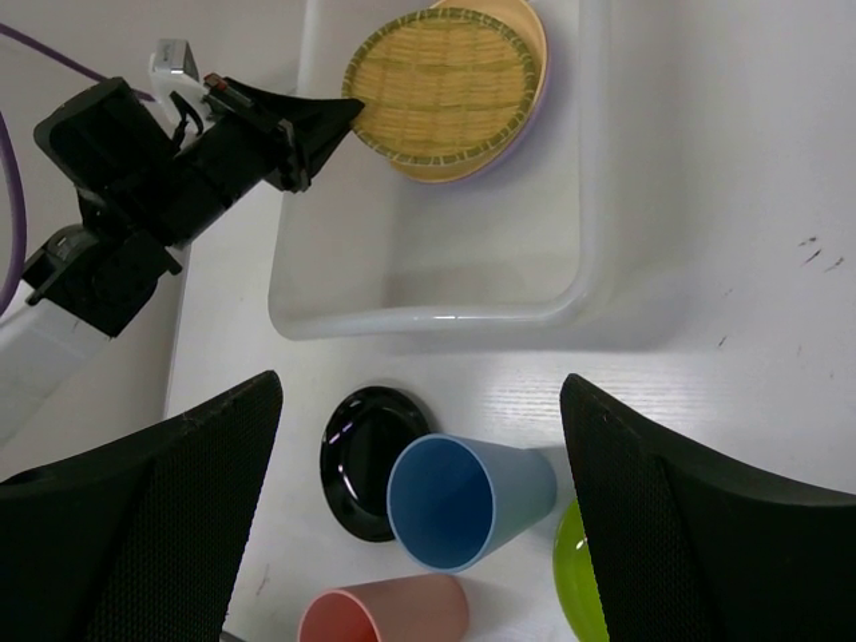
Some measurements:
If the screen darkens row by row starting at the top, which of the blue cup @ 462,495 or the pink cup @ 423,607 goes dark first?
Answer: the blue cup
Working up from the photo's lower edge, would the blue cup @ 462,495 be met sooner than the pink cup @ 423,607?
Answer: no
